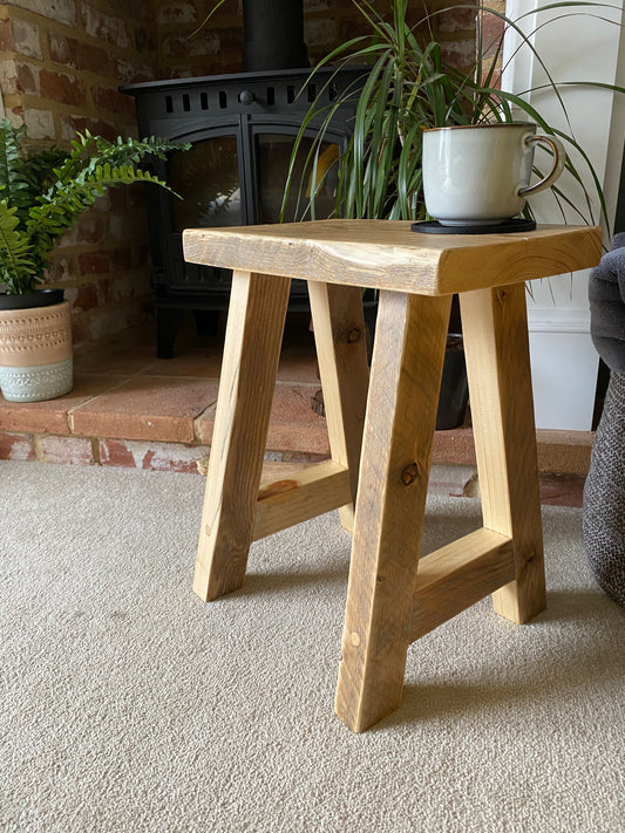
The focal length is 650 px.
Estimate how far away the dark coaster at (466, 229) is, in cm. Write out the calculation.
Endpoints: (410, 229), (536, 224)
Physical size ≈ 14.3 cm
Apparent size = √((536 − 410)² + (229 − 224)²) = 126 px
Depth = focal length × physical size ÷ apparent size = 650 × 14.3 ÷ 126 = 73.8 cm
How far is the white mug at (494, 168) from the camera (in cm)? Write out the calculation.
Endpoints: (421, 170), (563, 170)
Physical size ≈ 15.6 cm
Apparent size = 563 − 421 = 142 px
Depth = focal length × physical size ÷ apparent size = 650 × 15.6 ÷ 142 = 71.4 cm
